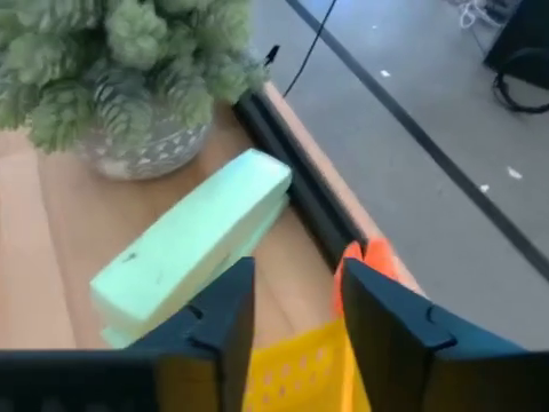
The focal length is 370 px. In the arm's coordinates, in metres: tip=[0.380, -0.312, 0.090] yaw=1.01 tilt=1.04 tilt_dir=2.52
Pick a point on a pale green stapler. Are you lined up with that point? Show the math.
Pale green stapler: at (207, 232)
Going straight down, the gripper lands at: (273, 359)
Offset right in the picture ≈ -0.033 m
Offset up in the picture ≈ 0.036 m
Picture right, in the arm's axes = (cos(yaw), sin(yaw)) = (cos(1.01), sin(1.01)) = (0.532, 0.847)
Picture up, in the arm's axes = (-sin(yaw), cos(yaw)) = (-0.847, 0.532)
Move = offset right * picture right + offset up * picture up = -0.033 * (0.532, 0.847) + 0.036 * (-0.847, 0.532) = (-0.048, -0.009) m
New position = tip + move = (0.380, -0.312) + (-0.048, -0.009) = (0.332, -0.321) m
Distance to move = sqrt((-0.048)^2 + (-0.009)^2) = 0.049 m
Lined up (within 0.02 m)? 0.049 >= 0.02, so no
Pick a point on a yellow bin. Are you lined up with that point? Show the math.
Yellow bin: at (304, 378)
Going straight down, the gripper lands at: (273, 359)
Offset right in the picture ≈ 0.008 m
Offset up in the picture ≈ -0.018 m
Picture right, in the arm's axes = (cos(yaw), sin(yaw)) = (cos(1.01), sin(1.01)) = (0.532, 0.847)
Picture up, in the arm's axes = (-sin(yaw), cos(yaw)) = (-0.847, 0.532)
Move = offset right * picture right + offset up * picture up = 0.008 * (0.532, 0.847) + (-0.018) * (-0.847, 0.532) = (0.020, -0.003) m
New position = tip + move = (0.380, -0.312) + (0.020, -0.003) = (0.400, -0.315) m
Distance to move = sqrt(0.020^2 + (-0.003)^2) = 0.02022 m
Lined up (within 0.02 m)? 0.02022 >= 0.02, so no
